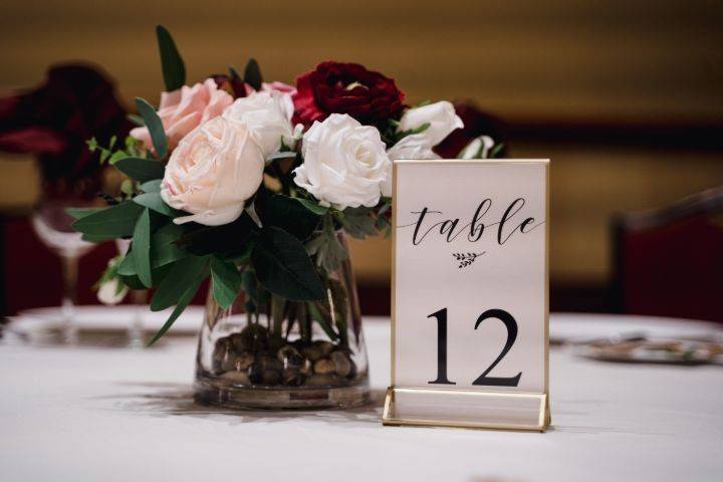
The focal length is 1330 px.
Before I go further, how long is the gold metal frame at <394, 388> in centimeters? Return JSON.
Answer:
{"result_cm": 17.9}
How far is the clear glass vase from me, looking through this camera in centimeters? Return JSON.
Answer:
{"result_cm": 95.2}
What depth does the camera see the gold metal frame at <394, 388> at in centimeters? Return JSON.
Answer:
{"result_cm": 91.0}
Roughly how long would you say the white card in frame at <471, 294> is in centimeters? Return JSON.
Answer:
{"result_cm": 18.1}
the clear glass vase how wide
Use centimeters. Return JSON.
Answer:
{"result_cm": 12.2}
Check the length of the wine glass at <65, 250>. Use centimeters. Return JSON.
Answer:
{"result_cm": 14.7}
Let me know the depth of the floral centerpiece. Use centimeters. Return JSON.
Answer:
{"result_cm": 92.8}
